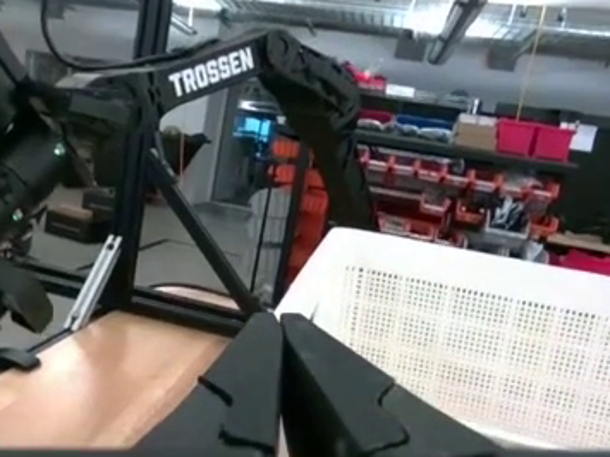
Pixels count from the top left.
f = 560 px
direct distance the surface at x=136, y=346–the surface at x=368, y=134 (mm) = 1764
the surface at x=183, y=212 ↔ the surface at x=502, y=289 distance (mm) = 464
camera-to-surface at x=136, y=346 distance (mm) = 639
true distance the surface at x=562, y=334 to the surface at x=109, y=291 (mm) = 557
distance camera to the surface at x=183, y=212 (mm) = 736
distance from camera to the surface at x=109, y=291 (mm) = 729
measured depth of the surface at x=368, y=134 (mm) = 2268
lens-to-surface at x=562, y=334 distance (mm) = 380
